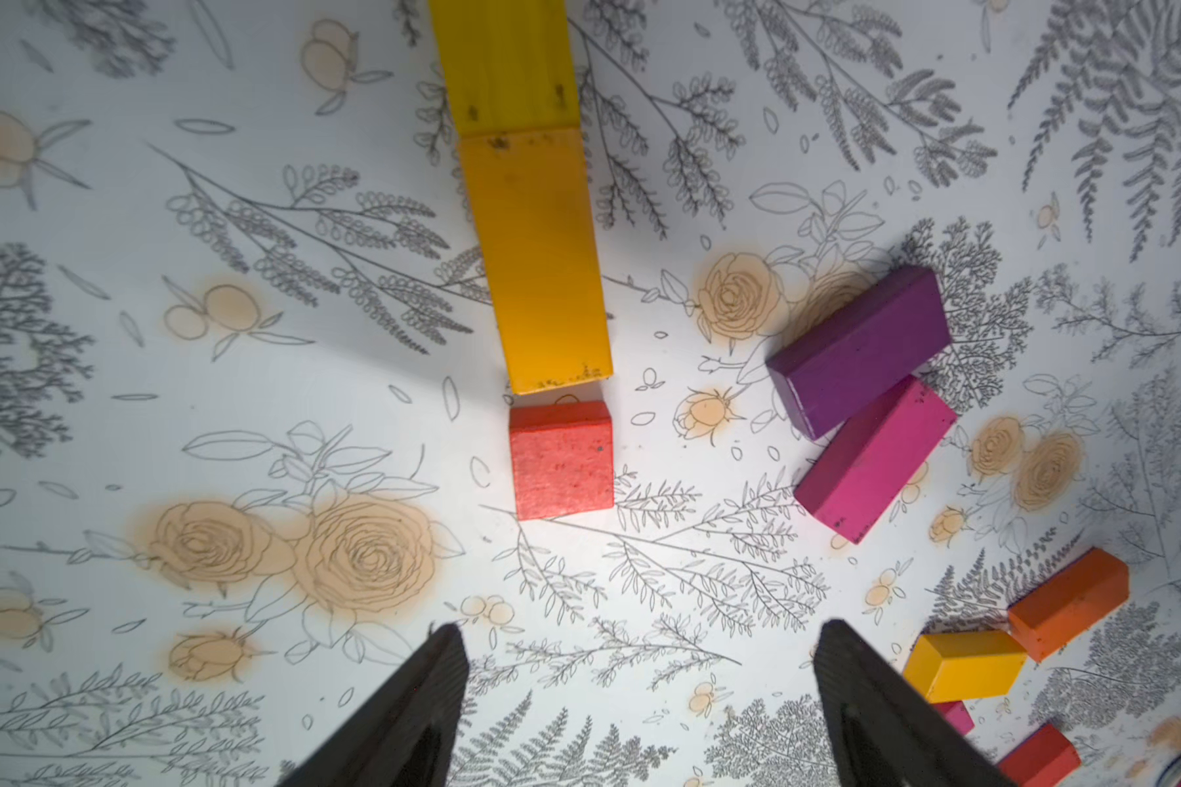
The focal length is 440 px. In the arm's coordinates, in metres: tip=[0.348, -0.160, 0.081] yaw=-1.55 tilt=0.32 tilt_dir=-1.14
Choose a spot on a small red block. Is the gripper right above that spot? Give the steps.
Small red block: at (561, 458)
Where the gripper would land: (591, 510)
Gap right in the picture ≈ -0.008 m
Gap up in the picture ≈ 0.019 m
Picture right, in the arm's axes = (cos(yaw), sin(yaw)) = (cos(-1.55), sin(-1.55)) = (0.021, -1.000)
Picture up, in the arm's axes = (-sin(yaw), cos(yaw)) = (1.000, 0.021)
Move = gap right × picture right + gap up × picture up = -0.008 × (0.021, -1.000) + 0.019 × (1.000, 0.021) = (0.019, 0.008) m
Target = tip + move = (0.348, -0.160) + (0.019, 0.008) = (0.367, -0.152) m
Distance to move = √(0.019² + 0.008²) = 0.021 m
Lined up (within 0.02 m)? 0.021 ≥ 0.02, so no
